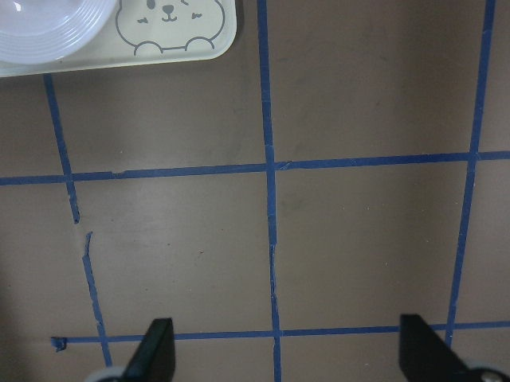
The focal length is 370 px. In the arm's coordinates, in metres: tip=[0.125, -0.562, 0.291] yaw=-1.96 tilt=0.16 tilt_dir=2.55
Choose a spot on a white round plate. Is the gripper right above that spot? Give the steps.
White round plate: pixel (41, 31)
Spot straight below the gripper: (274, 178)
Gap right in the image ~ -0.252 m
Gap up in the image ~ 0.169 m
Image right, in the arm's axes = (cos(yaw), sin(yaw)) = (cos(-1.96), sin(-1.96)) = (-0.379, -0.925)
Image up, in the arm's axes = (-sin(yaw), cos(yaw)) = (0.925, -0.379)
Move = gap right * image right + gap up * image up = -0.252 * (-0.379, -0.925) + 0.169 * (0.925, -0.379) = (0.252, 0.169) m
Goal = tip + move = (0.125, -0.562) + (0.252, 0.169) = (0.377, -0.393) m
Length of the move = sqrt(0.252**2 + 0.169**2) = 0.303 m
Lined up (within 0.02 m)? 0.303 >= 0.02, so no
